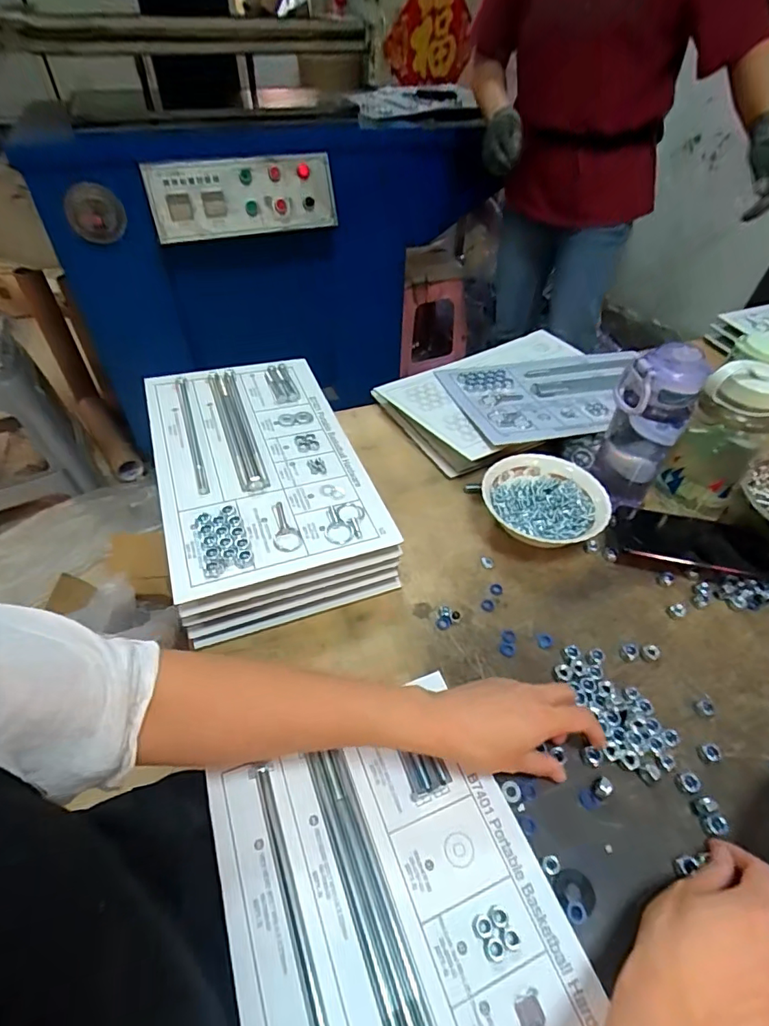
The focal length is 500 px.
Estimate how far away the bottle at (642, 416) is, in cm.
59.5
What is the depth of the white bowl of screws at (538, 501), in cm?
61.7
